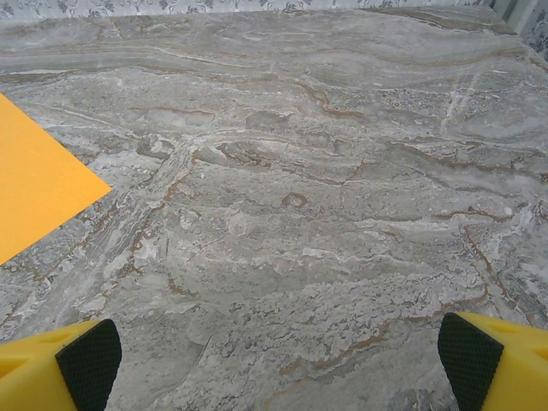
If the end effector travels 5.4 cm straight along where it's pointed, does it stop short of the sheet at (x=38, y=180)?
yes
In this wrist-cam shot, is the sheet at (x=38, y=180) right of the fingers?
no
